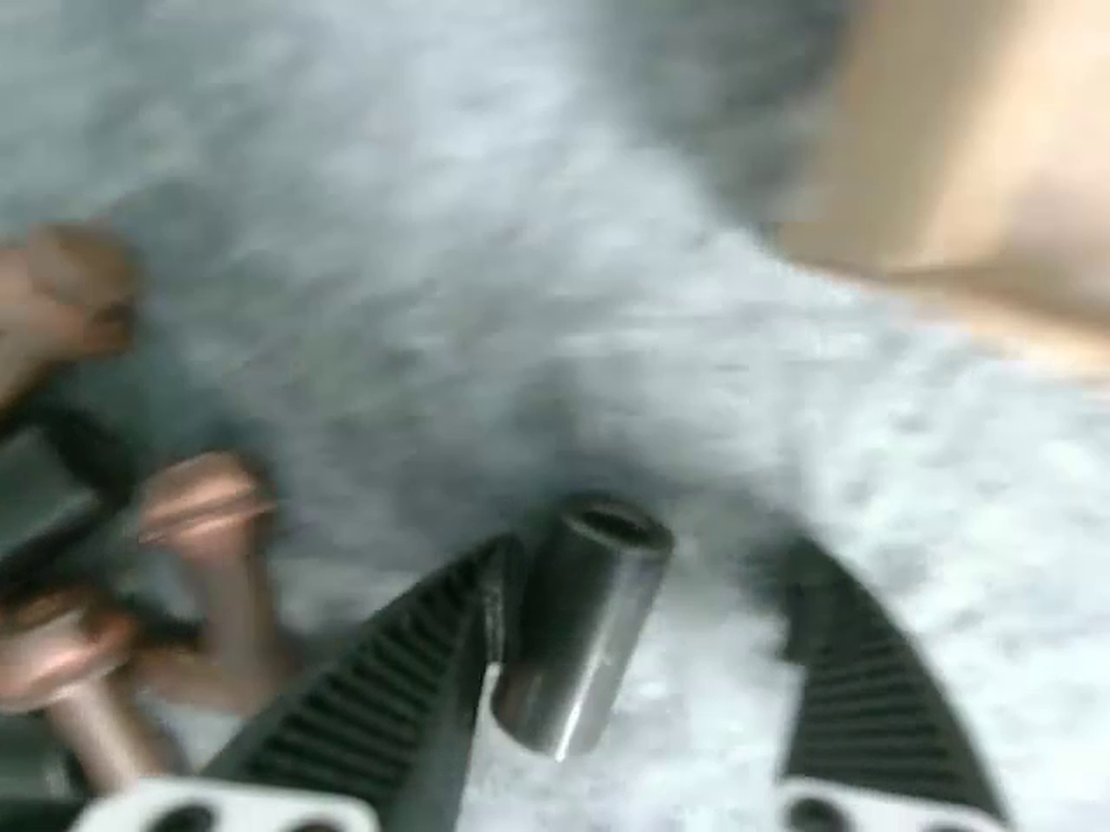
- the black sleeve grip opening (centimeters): 1.7
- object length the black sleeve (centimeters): 3.8
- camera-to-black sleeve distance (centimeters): 11.1
